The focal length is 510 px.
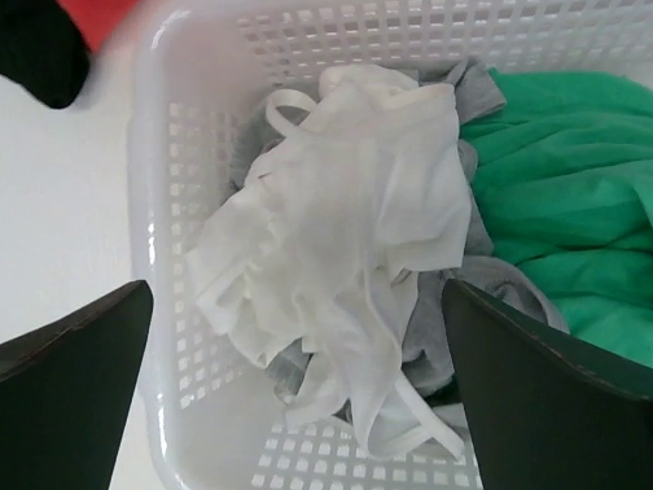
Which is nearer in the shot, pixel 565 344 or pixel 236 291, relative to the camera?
pixel 565 344

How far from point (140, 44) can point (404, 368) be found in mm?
208

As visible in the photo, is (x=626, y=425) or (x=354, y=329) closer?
(x=626, y=425)

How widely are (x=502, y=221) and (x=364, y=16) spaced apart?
12.1cm

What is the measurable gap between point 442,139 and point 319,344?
11.7 cm

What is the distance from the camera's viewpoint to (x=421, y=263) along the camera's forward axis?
0.776 ft

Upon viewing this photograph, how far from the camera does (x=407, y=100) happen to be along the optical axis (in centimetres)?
22.2

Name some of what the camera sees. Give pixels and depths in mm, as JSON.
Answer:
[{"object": "basket", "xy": [149, 175], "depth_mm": 249}, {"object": "green garment", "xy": [596, 202], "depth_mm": 215}]

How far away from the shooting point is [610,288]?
0.725 ft

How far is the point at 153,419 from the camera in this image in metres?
0.258

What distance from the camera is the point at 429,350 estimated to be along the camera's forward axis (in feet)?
0.782

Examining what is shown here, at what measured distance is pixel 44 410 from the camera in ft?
0.288

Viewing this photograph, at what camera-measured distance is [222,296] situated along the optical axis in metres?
0.246

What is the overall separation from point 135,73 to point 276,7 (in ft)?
0.254

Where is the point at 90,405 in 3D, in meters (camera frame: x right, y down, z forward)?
(-0.051, 0.035, 0.107)

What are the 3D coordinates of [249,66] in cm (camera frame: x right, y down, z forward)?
(-4.4, -10.2, 28.6)

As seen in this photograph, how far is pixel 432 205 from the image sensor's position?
23.3 centimetres

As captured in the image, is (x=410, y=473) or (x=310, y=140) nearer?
(x=310, y=140)
